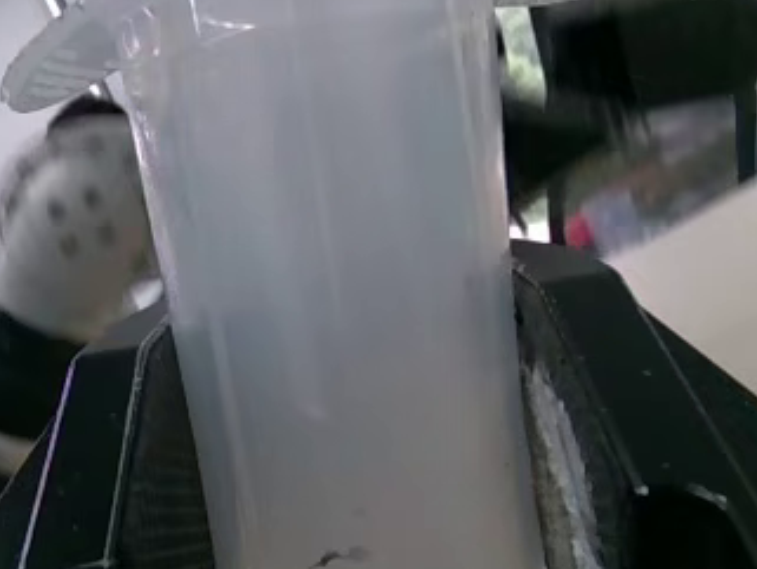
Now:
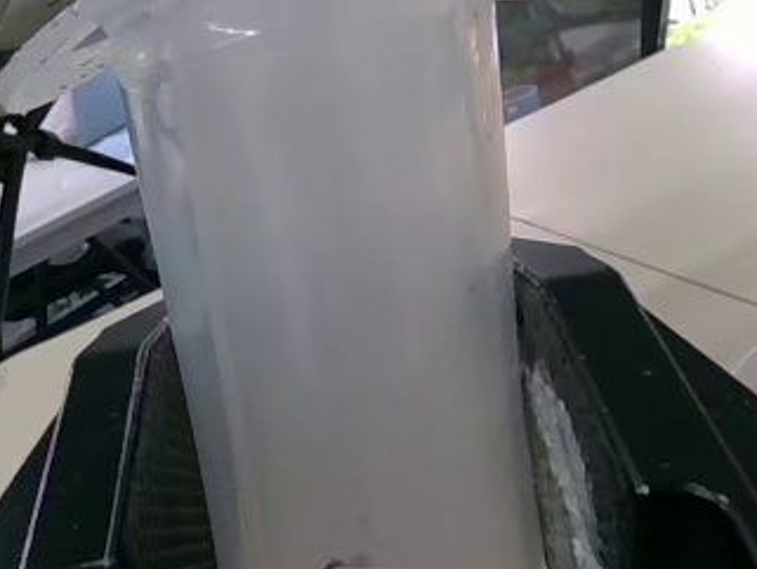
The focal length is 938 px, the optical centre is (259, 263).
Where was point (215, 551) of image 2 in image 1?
on the gripper
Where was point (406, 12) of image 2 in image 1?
moved
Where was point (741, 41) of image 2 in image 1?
out of view
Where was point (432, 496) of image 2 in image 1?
moved
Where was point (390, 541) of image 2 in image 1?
moved
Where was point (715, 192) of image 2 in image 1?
out of view
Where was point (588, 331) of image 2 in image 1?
on the gripper
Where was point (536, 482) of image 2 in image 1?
on the gripper
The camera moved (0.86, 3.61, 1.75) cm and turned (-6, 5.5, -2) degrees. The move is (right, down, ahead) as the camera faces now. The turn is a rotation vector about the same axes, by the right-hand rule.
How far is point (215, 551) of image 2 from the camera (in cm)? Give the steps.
Match in image 1: it moves with the camera, so can't triangulate
Estimated depth ≈ 8.5 cm
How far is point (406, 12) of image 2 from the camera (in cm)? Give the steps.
Match in image 1: it moved, so can't triangulate
Estimated depth ≈ 7.5 cm
